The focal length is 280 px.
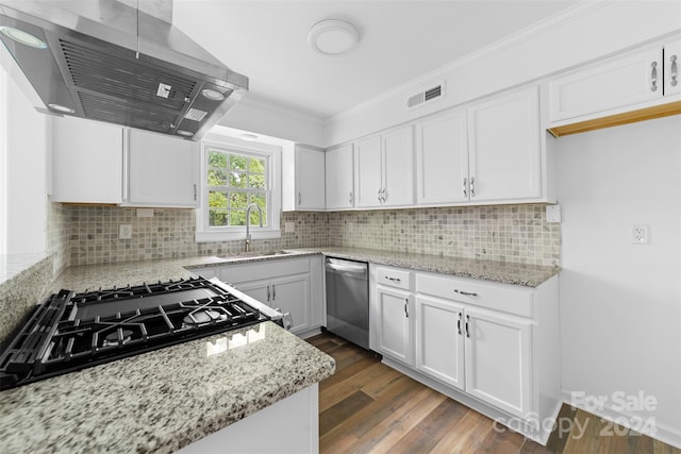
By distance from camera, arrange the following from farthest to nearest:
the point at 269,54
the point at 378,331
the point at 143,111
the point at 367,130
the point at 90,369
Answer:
1. the point at 367,130
2. the point at 378,331
3. the point at 269,54
4. the point at 143,111
5. the point at 90,369

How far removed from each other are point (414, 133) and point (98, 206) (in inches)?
105

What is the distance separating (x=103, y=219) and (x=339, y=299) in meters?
2.13

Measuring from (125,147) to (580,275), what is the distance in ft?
10.9

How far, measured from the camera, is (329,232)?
152 inches

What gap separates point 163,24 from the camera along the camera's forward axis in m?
1.09

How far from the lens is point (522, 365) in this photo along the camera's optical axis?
162 cm

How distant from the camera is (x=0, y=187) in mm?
1163

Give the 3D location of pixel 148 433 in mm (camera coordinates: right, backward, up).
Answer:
(-309, -457, -332)

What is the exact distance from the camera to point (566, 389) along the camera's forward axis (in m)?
1.94

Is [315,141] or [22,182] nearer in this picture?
[22,182]

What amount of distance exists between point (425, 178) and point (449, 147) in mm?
309

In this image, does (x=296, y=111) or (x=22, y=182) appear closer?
(x=22, y=182)

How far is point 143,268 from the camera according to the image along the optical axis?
6.74ft

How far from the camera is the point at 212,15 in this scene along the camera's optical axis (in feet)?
5.43

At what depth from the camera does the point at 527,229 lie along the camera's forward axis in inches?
82.7

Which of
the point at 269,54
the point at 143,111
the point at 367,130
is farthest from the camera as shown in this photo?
the point at 367,130

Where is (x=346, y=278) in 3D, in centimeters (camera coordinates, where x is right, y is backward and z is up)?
(6, -271, -49)

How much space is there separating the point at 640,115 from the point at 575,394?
178cm

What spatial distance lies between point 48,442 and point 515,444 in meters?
2.02

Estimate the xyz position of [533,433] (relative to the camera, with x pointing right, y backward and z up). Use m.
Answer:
(1.09, -1.61, -1.17)

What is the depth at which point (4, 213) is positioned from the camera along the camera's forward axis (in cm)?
115

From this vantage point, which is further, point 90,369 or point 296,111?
point 296,111
